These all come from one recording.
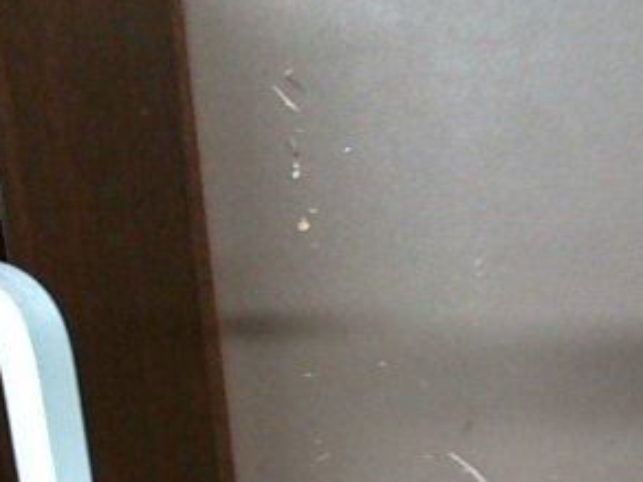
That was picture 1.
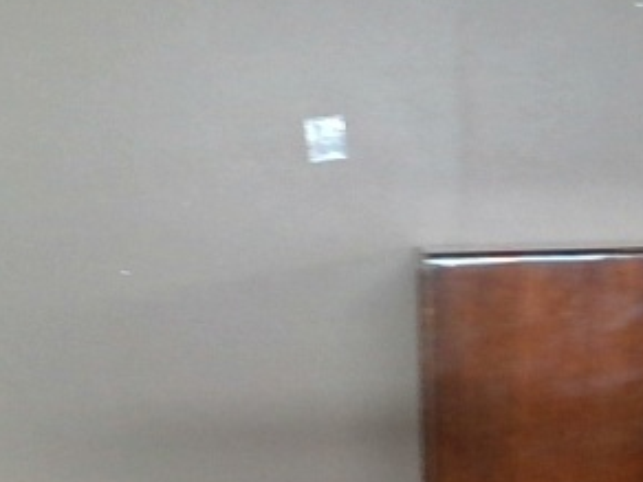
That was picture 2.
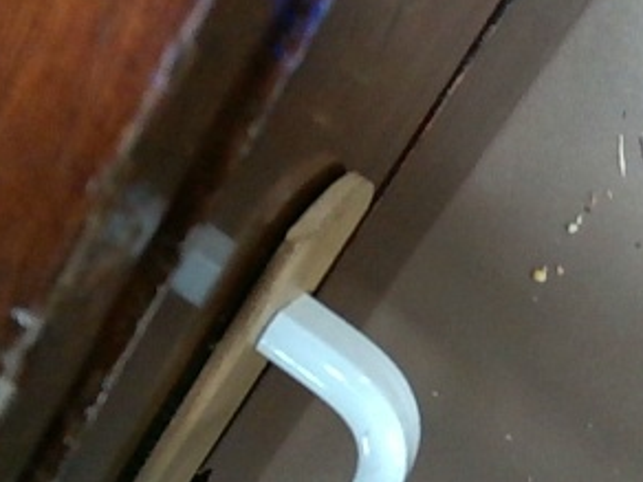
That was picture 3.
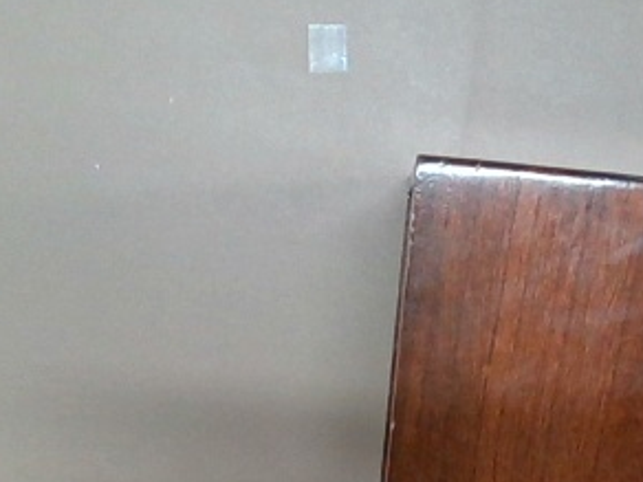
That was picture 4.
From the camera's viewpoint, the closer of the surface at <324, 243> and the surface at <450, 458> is the surface at <450, 458>.
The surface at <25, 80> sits 57.3 centimeters from the camera.
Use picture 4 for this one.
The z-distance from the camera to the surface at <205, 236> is 56.8 centimeters.
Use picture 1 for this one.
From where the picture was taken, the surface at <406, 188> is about 29.3 centimeters away.
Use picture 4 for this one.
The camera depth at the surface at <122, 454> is 57.6 centimeters.
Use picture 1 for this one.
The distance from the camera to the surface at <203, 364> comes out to 30.5 centimeters.
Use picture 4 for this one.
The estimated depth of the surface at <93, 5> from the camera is 56.9 centimeters.
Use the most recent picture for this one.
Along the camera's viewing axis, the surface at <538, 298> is 34.8 centimeters out.
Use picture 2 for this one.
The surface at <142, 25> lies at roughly 60.2 centimeters from the camera.
